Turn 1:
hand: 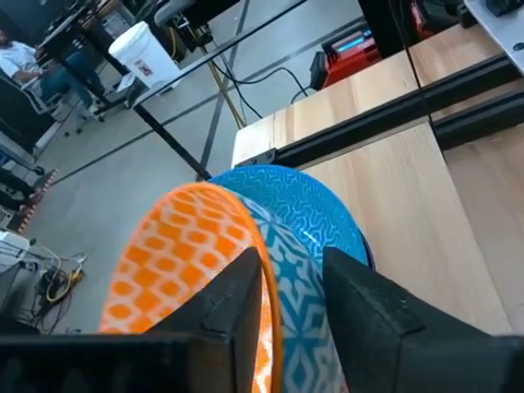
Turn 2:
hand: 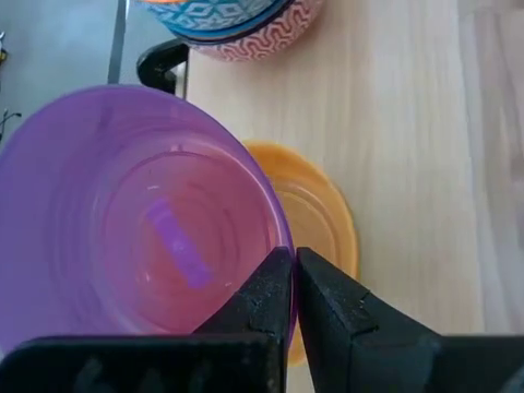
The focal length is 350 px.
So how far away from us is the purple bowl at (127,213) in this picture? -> 0.14 meters
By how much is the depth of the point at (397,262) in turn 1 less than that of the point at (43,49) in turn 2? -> 1.73 meters
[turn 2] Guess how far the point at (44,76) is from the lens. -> 1.90 meters
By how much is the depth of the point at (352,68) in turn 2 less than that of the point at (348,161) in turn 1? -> 0.07 meters
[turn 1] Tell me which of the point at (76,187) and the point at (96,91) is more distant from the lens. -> the point at (96,91)
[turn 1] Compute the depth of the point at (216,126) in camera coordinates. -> 2.59 meters
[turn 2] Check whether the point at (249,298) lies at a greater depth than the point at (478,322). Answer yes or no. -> no
